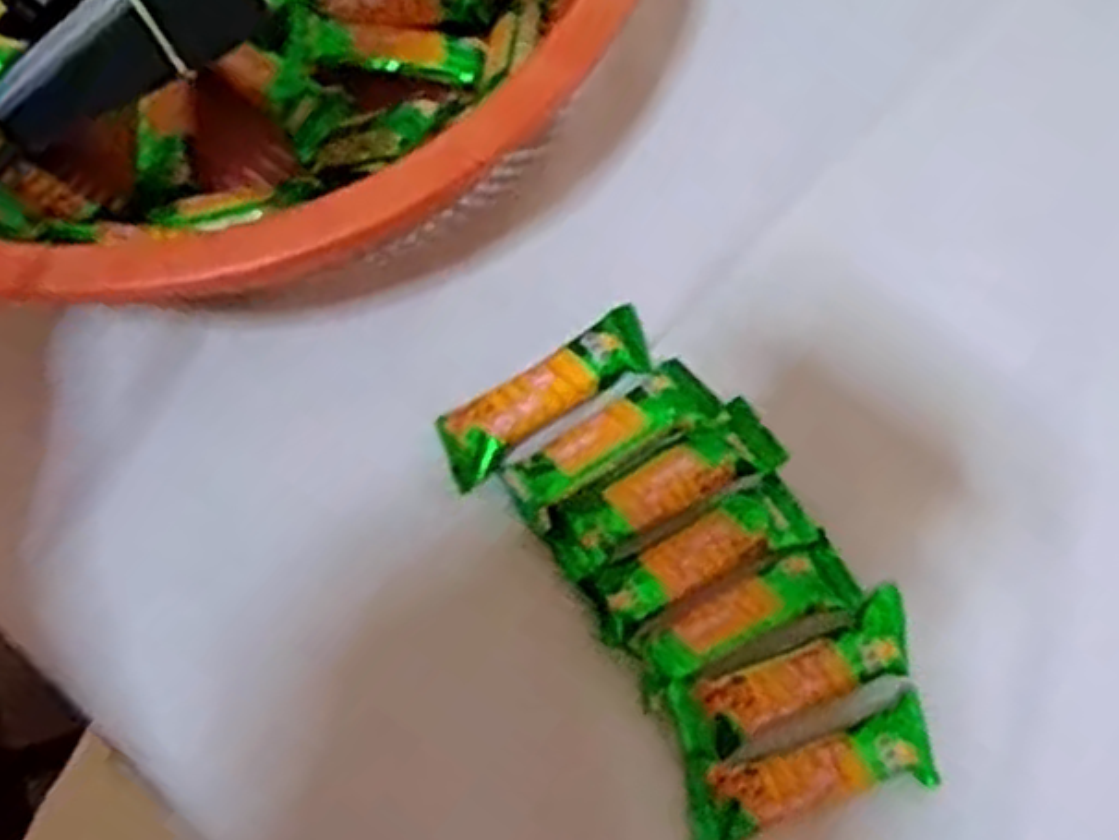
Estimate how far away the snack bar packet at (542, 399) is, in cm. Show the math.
Edge pixels: (446, 460), (642, 325)
Physical size ≈ 9.3 cm
Size in the image = √((642 − 446)² + (460 − 325)²) = 238 px
Focal length ≈ 1220 px
Distance from the camera = focal length × physical size ÷ size in the image = 1220 × 9.3 ÷ 238 = 47.7 cm
